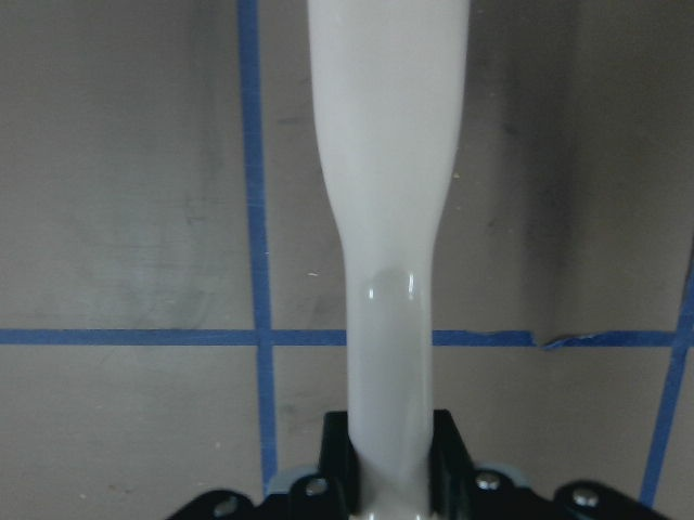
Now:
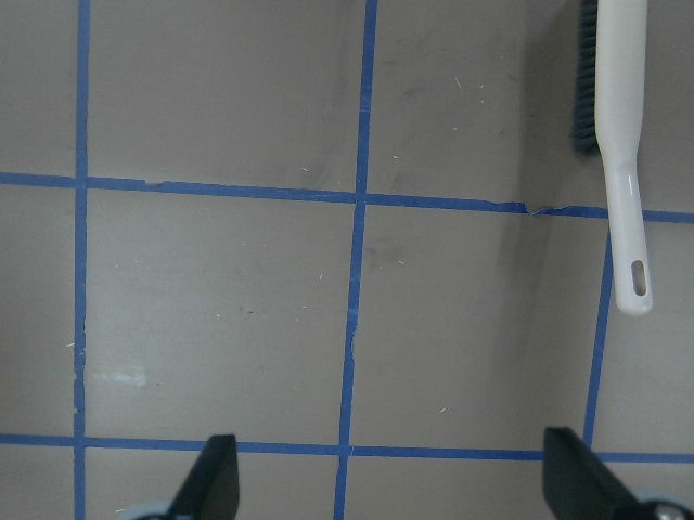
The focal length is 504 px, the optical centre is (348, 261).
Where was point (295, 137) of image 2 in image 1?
[148, 253]
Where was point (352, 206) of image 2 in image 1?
[253, 349]
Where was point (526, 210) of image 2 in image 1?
[532, 342]
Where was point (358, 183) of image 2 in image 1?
[258, 316]
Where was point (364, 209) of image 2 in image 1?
[272, 352]
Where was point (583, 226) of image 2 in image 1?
[628, 360]
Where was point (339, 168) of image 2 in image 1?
[225, 296]
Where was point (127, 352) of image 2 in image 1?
out of view
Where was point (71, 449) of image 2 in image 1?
out of view
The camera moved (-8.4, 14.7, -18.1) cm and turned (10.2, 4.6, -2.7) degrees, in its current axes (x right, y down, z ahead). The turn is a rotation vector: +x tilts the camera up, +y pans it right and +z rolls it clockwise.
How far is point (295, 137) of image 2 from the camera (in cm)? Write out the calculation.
Same point in image 1: (148, 253)
Lens distortion: small
Corrected for the turn = (148, 253) rotated by (-10.2, -4.6, 2.7) degrees = (95, 334)
Disparity in x = 95 - 295 = -200 px
Pixels from centre = 95 - 348 = -253 px
Depth = (focal length × move right - pixels from centre × move ahead) / disparity = (504 × (-8.4) - (-253) × (-18.1)) / (-200) = (-4233.6 - 4579.3) / (-200) = -8812.9 / (-200) = 44.1 cm
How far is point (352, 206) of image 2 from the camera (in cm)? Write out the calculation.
Same point in image 1: (253, 349)
Lens distortion: small
Corrected for the turn = (253, 349) rotated by (-10.2, -4.6, 2.7) degrees = (198, 442)
Disparity in y = 442 - 206 = 236 px
Pixels from centre = 442 - 261 = 181 px
Depth = (focal length × move down - pixels from centre × move ahead) / disparity = (504 × 14.7 - 181 × (-18.1)) / 236 = (7408.8 - (-3276.1)) / 236 = 10684.9 / 236 = 45.3 cm
